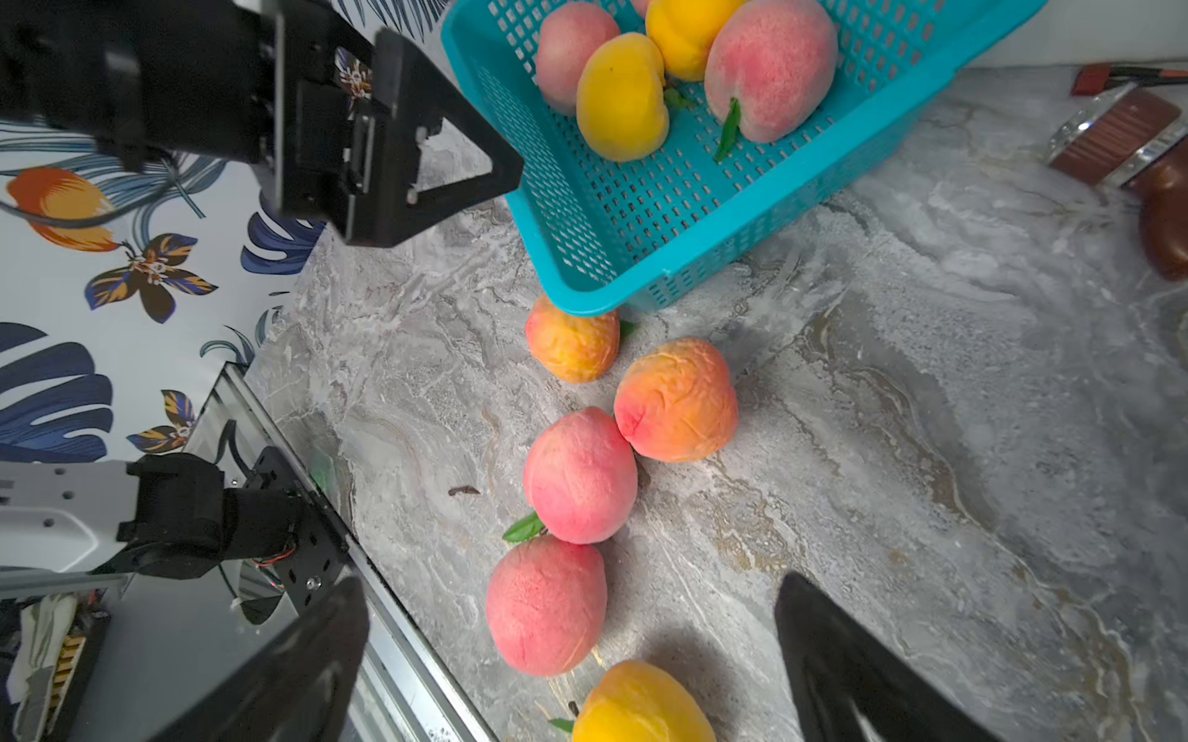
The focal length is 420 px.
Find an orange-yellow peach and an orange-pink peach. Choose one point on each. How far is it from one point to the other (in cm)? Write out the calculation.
Orange-yellow peach: pixel (674, 397), depth ≈ 23.1 cm
Orange-pink peach: pixel (773, 52), depth ≈ 25.0 cm
Offset in the image plane ≈ 20.3 cm
Depth offset = 25.0 − 23.1 = 1.9 cm
Distance = √(offset in the image plane² + depth offset²) = √(20.3² + 1.9²) = 20.4 cm
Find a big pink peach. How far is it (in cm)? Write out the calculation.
Position in the image: (579, 470)
Edge pixels: (547, 429), (619, 528)
Apparent size = √((619 − 547)² + (528 − 429)²) = 122 px
Physical size ≈ 7.0 cm
Depth = focal length × physical size ÷ apparent size = 420 × 7.0 ÷ 122 = 24.1 cm
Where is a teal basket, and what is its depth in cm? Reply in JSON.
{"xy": [628, 230], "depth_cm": 35.2}
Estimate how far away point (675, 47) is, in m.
0.32
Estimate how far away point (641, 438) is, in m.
0.24
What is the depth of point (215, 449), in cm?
56.3
